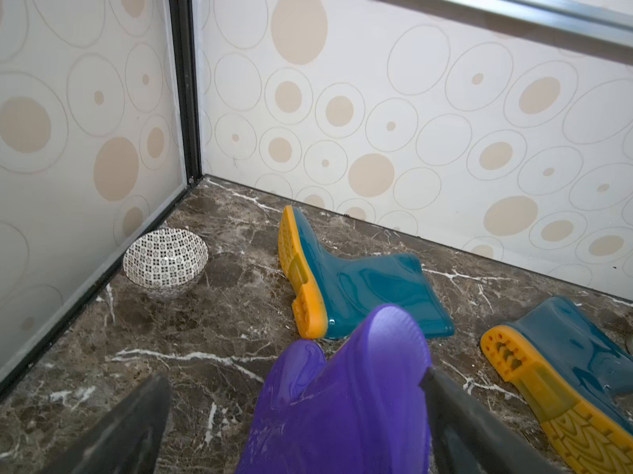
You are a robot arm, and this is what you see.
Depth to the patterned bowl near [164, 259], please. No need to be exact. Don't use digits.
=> Thirty-nine centimetres.
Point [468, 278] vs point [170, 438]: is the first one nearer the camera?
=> Nope.
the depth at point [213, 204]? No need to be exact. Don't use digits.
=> Fifty-eight centimetres.
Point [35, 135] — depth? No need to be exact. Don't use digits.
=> Twenty-nine centimetres.
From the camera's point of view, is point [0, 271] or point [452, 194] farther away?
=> Point [452, 194].
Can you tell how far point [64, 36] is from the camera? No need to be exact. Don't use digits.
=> Twenty-nine centimetres.
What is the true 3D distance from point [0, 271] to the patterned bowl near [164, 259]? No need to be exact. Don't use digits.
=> Eighteen centimetres.
